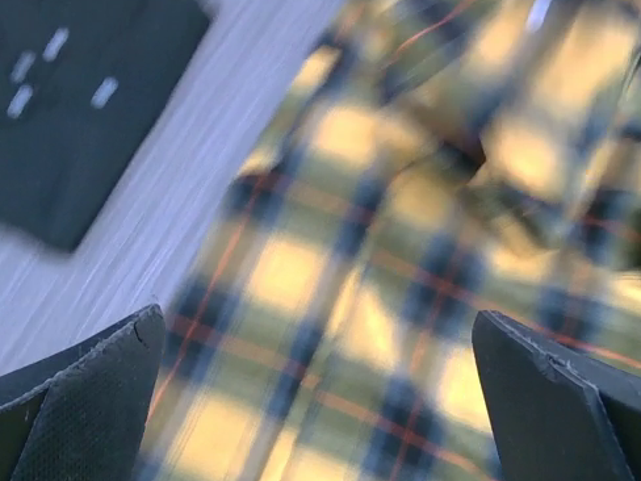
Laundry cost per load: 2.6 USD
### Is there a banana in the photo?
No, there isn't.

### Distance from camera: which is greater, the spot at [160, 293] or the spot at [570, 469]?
the spot at [160, 293]

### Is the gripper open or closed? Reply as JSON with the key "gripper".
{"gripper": "open"}

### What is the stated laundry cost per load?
2.6 USD

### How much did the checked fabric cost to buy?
Can't tell from the photo.

